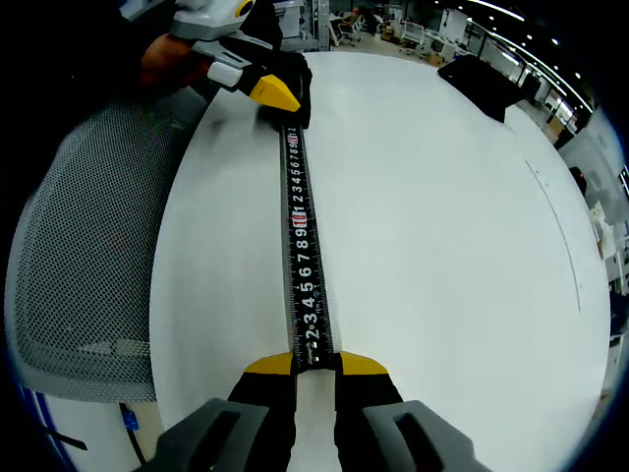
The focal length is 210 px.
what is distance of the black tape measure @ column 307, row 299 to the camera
Roughly 121 mm

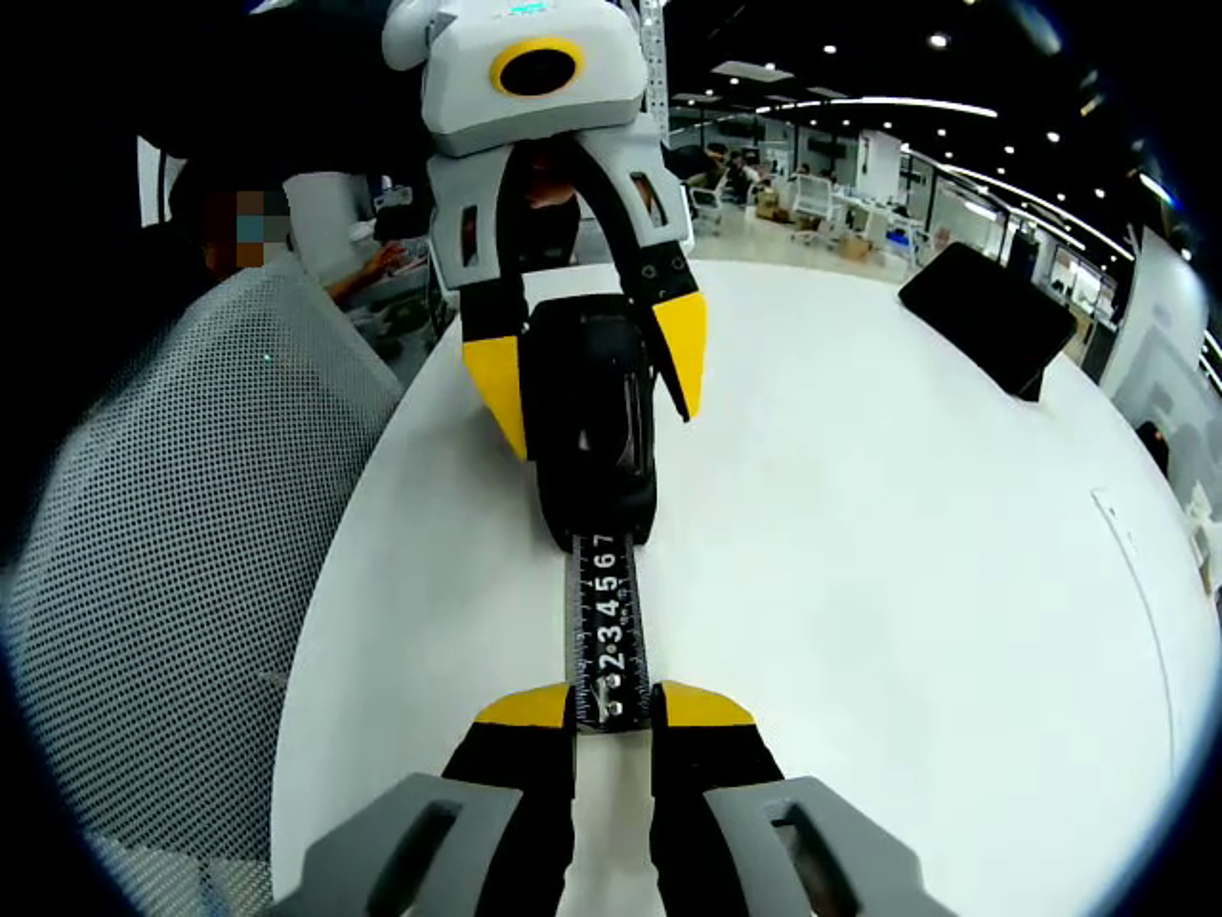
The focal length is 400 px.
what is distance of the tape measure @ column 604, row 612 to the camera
Roughly 135 mm

